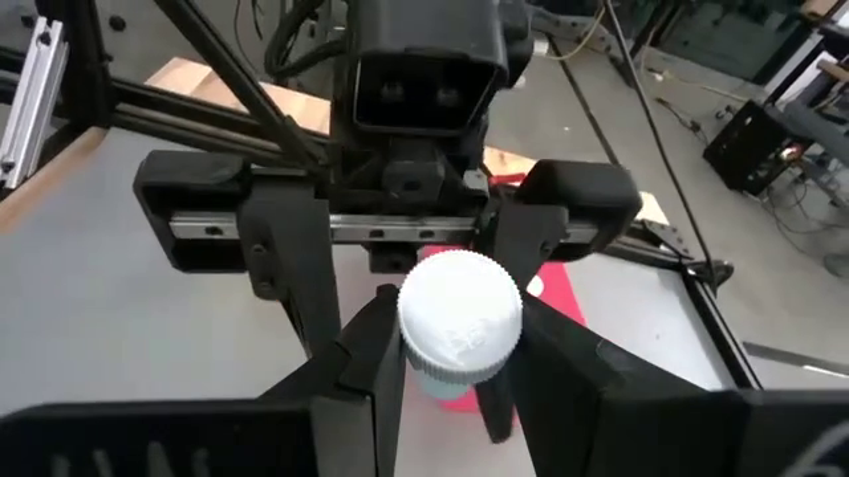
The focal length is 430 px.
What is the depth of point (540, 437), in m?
0.080
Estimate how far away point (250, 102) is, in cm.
42.9
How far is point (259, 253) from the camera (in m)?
0.153
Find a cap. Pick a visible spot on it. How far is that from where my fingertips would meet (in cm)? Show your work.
Where the fingertips would meet: pixel (462, 307), depth ≈ 10.9 cm
Cap: pixel (458, 297), depth ≈ 9.2 cm
Forward = object depth - fingertip depth = 9.2 - 10.9 = -1.7 cm
Right of the fingertips ≈ -0.3 cm
Down from the fingertips ≈ -0.5 cm
Straight-line distance = sqrt(forward^2 + right^2 + down^2) = sqrt((-1.7)^2 + (-0.3)^2 + (-0.5)^2) = 1.8 cm
